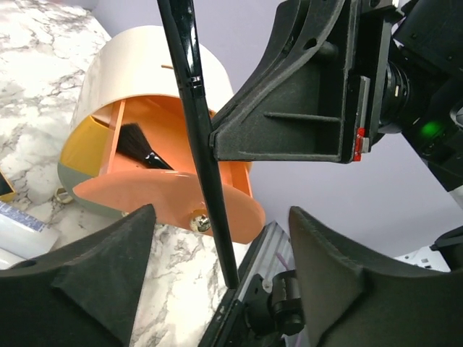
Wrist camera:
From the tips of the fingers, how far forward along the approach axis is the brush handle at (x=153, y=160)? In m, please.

0.124

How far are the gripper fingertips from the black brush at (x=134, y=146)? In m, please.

0.174

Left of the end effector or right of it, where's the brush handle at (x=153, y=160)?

left

